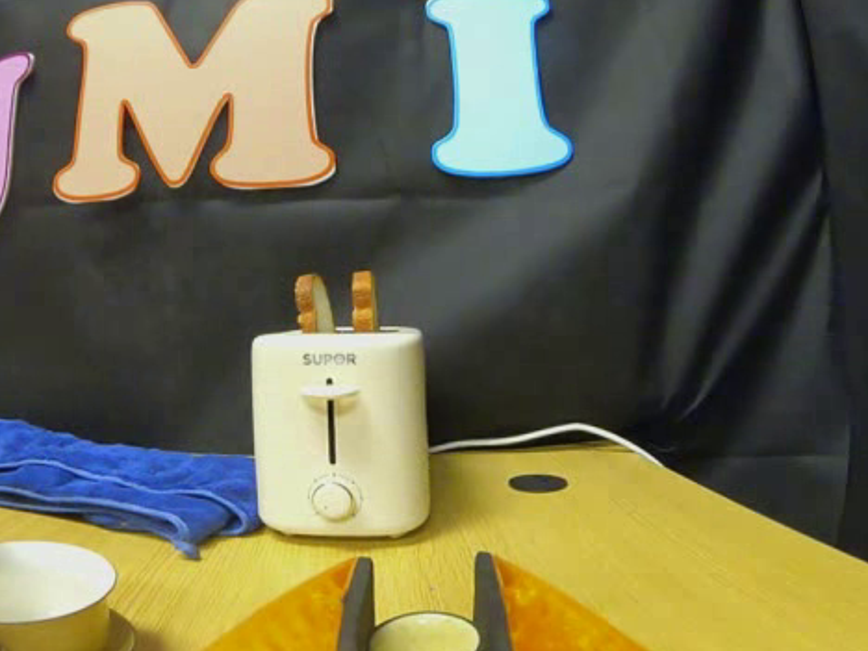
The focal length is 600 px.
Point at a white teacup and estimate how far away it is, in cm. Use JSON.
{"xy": [23, 598], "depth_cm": 19.4}
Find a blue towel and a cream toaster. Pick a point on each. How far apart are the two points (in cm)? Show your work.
Blue towel: at (97, 486), depth ≈ 41.9 cm
Cream toaster: at (338, 431), depth ≈ 41.3 cm
Difference in the image plane ≈ 22.2 cm
Depth difference = 41.9 − 41.3 = 0.6 cm
Distance = √(difference in the image plane² + depth difference²) = √(22.2² + 0.6²) = 22.2 cm
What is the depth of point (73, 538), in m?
0.367
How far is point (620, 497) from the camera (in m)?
0.495
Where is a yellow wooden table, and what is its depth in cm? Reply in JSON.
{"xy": [727, 588], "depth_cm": 28.8}
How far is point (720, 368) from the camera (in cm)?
65.2
